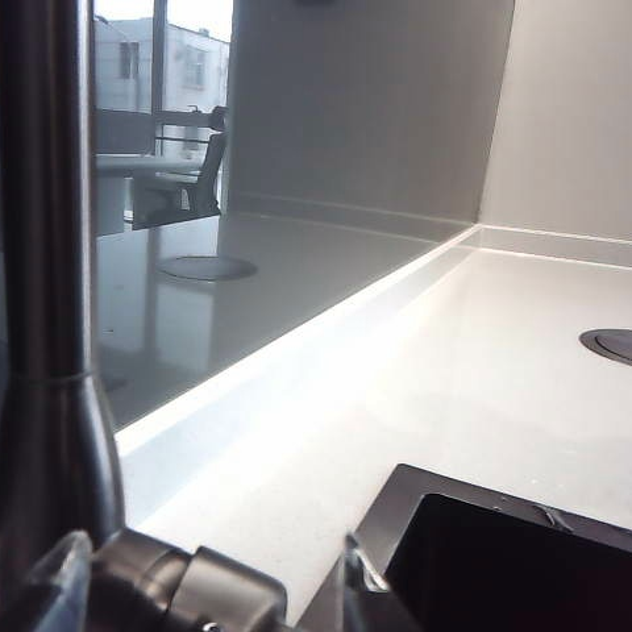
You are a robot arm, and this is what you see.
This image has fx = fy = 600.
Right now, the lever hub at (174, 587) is 8.3 cm from the gripper tips.
